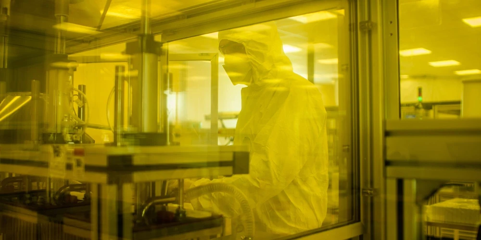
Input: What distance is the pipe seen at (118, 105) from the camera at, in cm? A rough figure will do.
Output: 217 cm
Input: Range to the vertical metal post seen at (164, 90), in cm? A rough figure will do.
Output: 232 cm
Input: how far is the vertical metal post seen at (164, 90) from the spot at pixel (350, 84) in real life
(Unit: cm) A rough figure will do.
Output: 97 cm
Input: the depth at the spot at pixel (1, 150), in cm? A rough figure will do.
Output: 236 cm
